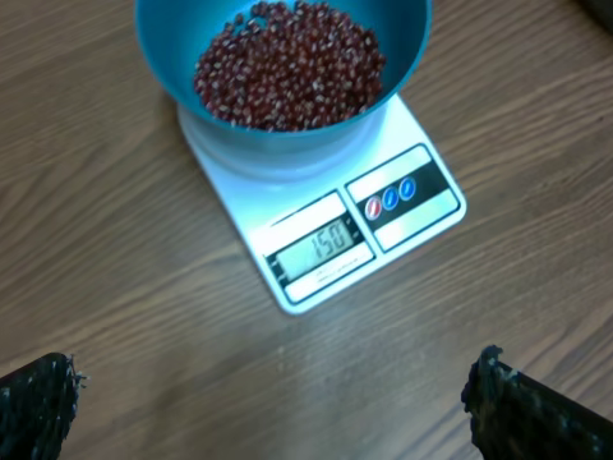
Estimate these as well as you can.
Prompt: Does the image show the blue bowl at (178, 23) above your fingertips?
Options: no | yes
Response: yes

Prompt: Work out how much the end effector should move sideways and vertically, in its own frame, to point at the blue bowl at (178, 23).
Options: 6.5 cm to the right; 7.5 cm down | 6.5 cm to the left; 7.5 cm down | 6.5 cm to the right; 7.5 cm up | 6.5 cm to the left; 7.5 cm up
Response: 6.5 cm to the left; 7.5 cm up

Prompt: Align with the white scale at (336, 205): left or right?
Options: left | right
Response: right

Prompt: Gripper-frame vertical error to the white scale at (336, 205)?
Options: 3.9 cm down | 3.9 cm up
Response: 3.9 cm down

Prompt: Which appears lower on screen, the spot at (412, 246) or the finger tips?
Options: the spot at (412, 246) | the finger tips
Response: the finger tips

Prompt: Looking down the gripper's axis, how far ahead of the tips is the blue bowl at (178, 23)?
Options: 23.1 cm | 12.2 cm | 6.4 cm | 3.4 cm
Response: 23.1 cm

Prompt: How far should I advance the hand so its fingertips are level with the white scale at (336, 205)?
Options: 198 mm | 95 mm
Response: 198 mm

